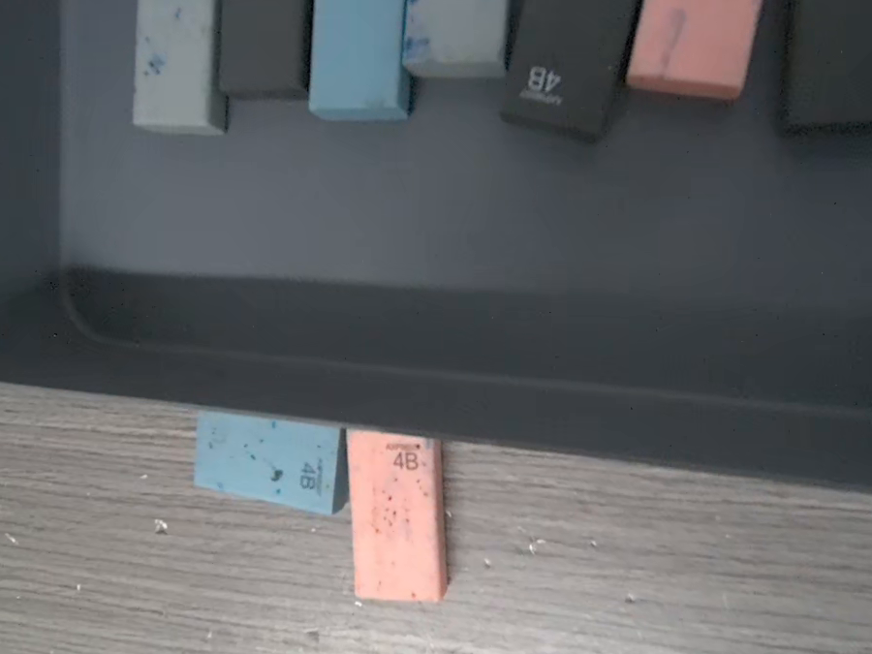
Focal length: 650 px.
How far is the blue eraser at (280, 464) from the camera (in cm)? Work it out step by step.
Actual size ≈ 4.5 cm
Opposite edges: (196, 455), (348, 473)
Size in pixels = √((348 − 196)² + (473 − 455)²) = 153 px
Depth = focal length × actual size ÷ size in pixels = 650 × 4.5 ÷ 153 = 19.1 cm
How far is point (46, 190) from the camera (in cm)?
19.8
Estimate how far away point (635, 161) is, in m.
0.158
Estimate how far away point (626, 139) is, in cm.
15.9
